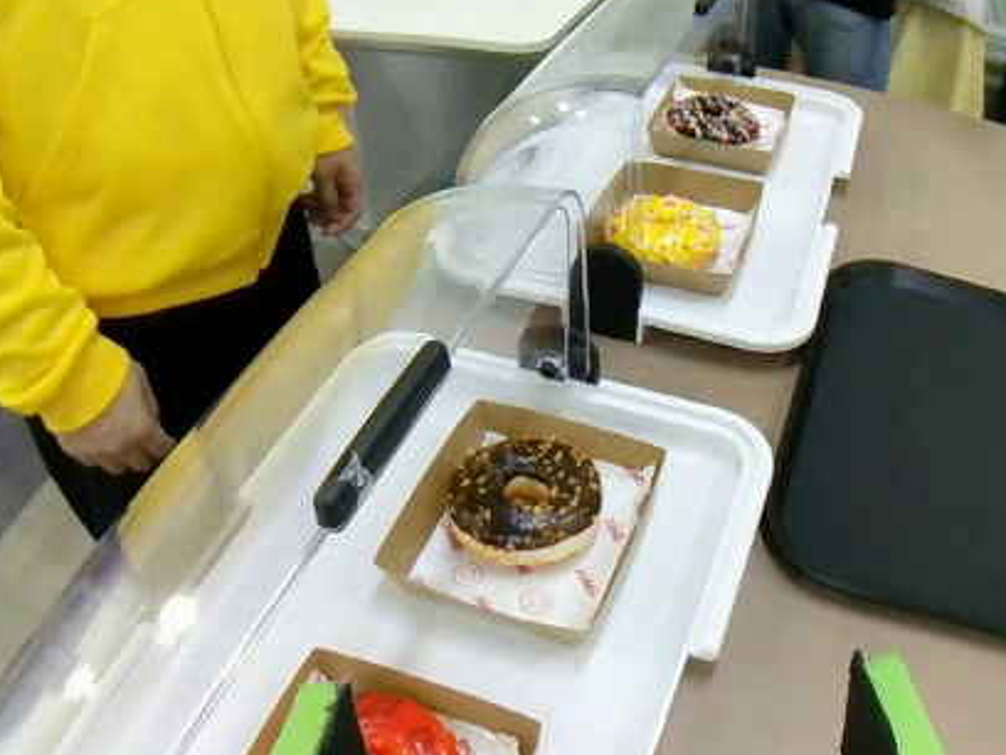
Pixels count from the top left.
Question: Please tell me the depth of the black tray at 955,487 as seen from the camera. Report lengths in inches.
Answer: 22.0 in

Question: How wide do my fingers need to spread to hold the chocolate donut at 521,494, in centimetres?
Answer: 8.9 cm

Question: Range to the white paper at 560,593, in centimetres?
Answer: 50.7 cm

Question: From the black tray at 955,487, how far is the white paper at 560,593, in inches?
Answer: 11.0 in

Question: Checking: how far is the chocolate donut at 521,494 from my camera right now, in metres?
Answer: 0.529 m

